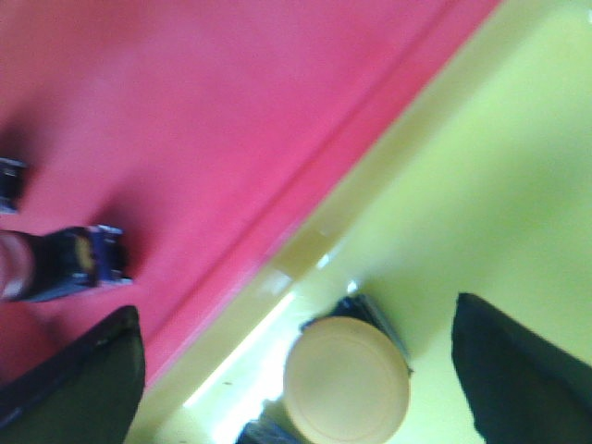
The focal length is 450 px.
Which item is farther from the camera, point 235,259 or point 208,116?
point 208,116

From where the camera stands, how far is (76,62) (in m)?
0.260

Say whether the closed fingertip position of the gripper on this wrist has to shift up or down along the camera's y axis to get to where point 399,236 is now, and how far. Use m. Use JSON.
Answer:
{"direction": "up", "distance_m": 0.021}

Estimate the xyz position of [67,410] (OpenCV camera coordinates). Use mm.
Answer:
(-39, 34, 79)

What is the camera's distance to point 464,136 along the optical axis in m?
0.205

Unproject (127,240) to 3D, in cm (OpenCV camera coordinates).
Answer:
(-8.7, 1.5, 24.0)

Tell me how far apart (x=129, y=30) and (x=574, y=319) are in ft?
0.851

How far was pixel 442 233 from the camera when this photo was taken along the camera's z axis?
0.671 feet

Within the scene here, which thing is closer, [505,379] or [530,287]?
[505,379]

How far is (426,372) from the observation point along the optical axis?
0.202m

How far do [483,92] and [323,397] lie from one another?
14.8cm

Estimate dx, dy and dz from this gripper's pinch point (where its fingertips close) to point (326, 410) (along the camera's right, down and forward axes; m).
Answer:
(0.007, 0.027, 0.019)

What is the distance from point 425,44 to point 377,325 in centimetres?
12.7

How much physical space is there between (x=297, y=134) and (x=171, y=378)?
0.128m

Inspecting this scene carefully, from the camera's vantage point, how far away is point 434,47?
0.660 ft

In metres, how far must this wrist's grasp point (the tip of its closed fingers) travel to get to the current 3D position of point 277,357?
0.109

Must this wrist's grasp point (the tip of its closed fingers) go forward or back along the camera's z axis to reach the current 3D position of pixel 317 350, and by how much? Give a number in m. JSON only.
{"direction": "forward", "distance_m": 0.021}

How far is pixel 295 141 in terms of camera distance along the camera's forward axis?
222mm

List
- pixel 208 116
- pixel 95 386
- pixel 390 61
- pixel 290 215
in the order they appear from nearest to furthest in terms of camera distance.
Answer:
pixel 95 386
pixel 290 215
pixel 390 61
pixel 208 116

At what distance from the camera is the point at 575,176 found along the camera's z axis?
19.3 centimetres

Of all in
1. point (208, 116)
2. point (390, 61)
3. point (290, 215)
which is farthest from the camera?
point (208, 116)

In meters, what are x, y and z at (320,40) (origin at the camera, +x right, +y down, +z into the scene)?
(0.013, -0.084, 0.225)

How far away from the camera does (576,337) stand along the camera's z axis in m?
0.189

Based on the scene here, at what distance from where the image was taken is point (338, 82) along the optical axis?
0.723ft

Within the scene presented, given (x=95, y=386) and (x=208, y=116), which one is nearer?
(x=95, y=386)

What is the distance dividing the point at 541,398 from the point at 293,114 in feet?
0.564

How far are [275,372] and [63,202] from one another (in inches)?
5.85
